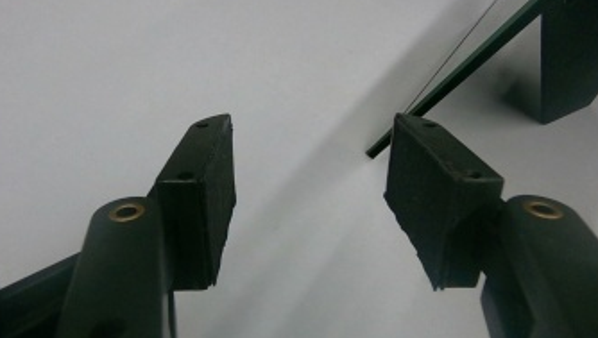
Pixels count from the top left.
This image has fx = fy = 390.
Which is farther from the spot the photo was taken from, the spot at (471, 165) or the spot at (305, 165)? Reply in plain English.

When the spot at (471, 165) and the spot at (305, 165) are compared by camera distance, the farther is the spot at (305, 165).

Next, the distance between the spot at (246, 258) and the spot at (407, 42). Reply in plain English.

Taking depth into account, the spot at (246, 258) and the spot at (407, 42) are 19.0 cm apart.

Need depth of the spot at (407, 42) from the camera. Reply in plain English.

From the lens, the spot at (407, 42) is about 27.1 cm away.

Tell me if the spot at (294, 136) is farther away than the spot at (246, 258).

Yes.

